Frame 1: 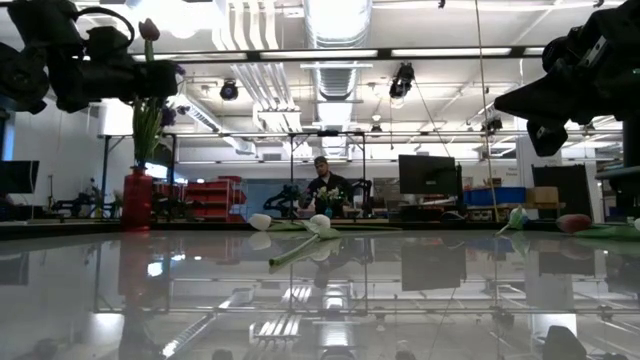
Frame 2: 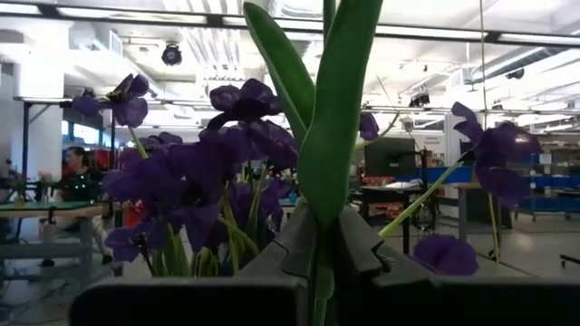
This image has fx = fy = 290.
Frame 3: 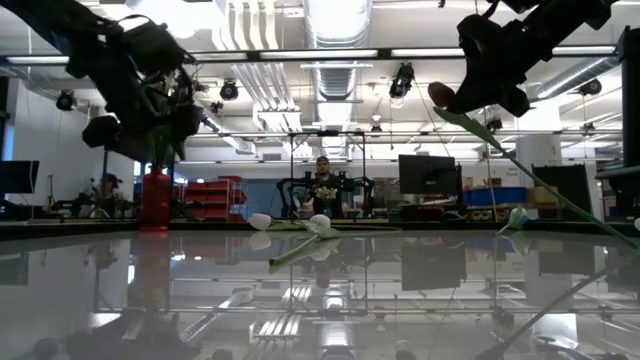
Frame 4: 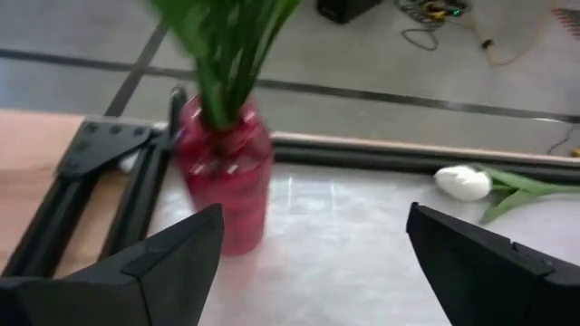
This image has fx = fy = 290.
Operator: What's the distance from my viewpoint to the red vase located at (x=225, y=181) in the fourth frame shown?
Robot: approximately 0.14 m
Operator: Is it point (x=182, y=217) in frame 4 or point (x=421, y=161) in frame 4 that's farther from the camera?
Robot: point (x=421, y=161) in frame 4
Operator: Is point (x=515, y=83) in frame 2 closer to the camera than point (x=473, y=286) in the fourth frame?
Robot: no
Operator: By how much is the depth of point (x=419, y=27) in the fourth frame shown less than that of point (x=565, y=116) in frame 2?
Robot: 2.28 m
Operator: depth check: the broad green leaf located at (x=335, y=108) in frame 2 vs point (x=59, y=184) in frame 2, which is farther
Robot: point (x=59, y=184) in frame 2
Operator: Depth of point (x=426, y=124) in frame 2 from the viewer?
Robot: approximately 4.71 m
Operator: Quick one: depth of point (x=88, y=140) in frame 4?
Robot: approximately 0.25 m
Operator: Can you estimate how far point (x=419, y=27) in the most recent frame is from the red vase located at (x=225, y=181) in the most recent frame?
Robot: approximately 2.53 m
